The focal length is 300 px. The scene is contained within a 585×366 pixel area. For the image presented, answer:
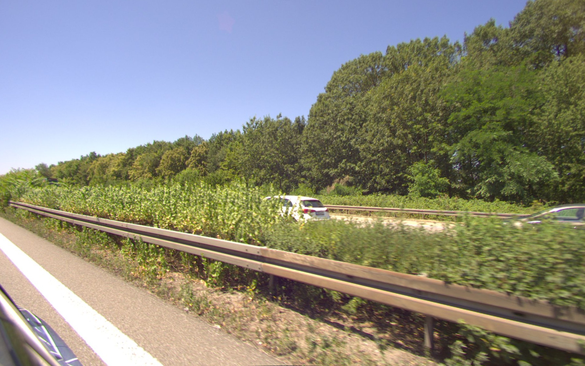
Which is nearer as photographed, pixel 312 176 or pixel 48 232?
pixel 48 232

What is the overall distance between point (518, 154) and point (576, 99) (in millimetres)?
4926

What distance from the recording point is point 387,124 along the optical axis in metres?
32.4

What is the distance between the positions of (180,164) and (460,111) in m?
62.2

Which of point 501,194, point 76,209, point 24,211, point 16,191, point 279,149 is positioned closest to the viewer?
point 76,209

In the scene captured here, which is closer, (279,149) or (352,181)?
(352,181)

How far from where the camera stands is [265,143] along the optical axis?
4169 cm

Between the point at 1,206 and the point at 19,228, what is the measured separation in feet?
29.9

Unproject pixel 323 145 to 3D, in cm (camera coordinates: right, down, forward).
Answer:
(499, -497, 4230)

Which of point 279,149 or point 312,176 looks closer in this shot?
point 312,176

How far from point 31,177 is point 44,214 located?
32.3ft

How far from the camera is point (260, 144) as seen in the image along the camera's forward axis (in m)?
45.9

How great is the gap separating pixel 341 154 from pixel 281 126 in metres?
10.2

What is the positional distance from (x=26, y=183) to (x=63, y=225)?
11090 mm

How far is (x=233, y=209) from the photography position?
5160 mm

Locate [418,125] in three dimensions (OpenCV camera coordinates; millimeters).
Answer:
(12460, -5272, 29024)

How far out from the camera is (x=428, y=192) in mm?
26175

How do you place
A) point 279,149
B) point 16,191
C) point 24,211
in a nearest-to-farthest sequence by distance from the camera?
point 24,211 → point 16,191 → point 279,149

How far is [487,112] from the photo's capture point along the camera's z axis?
25178mm

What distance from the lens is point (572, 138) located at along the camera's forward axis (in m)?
21.1

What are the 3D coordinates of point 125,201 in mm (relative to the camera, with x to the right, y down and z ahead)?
(-3774, 449, 7076)

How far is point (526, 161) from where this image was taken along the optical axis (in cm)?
2144

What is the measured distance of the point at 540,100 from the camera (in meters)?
23.2
